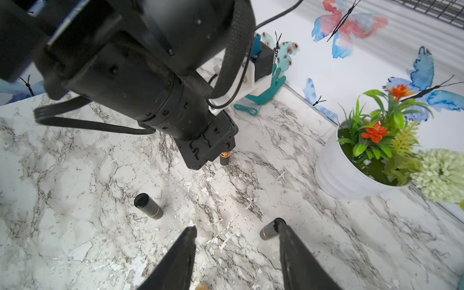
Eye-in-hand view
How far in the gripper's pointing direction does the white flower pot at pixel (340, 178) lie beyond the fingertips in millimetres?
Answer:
162
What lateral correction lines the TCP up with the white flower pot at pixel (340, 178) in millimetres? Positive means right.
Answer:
+182
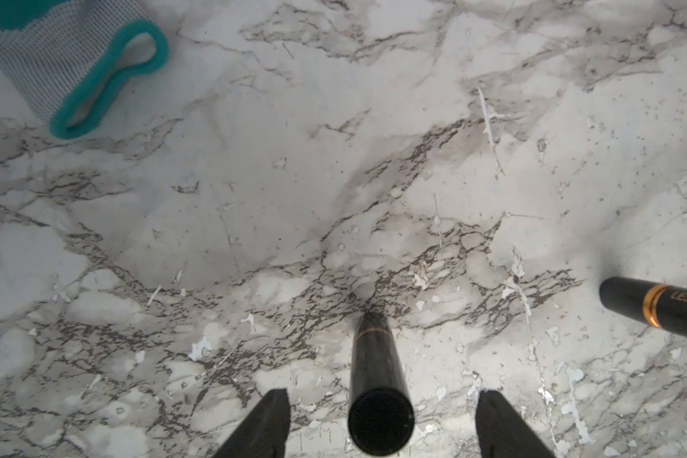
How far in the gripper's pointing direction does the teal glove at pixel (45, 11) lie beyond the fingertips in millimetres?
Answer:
108
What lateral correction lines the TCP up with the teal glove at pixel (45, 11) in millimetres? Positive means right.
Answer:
-155
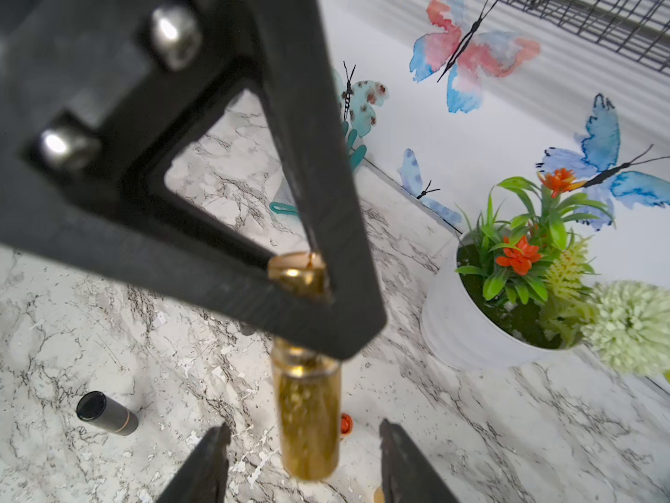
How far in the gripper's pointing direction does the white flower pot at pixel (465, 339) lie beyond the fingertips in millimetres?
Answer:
169
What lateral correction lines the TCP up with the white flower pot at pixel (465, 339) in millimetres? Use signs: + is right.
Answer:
+157
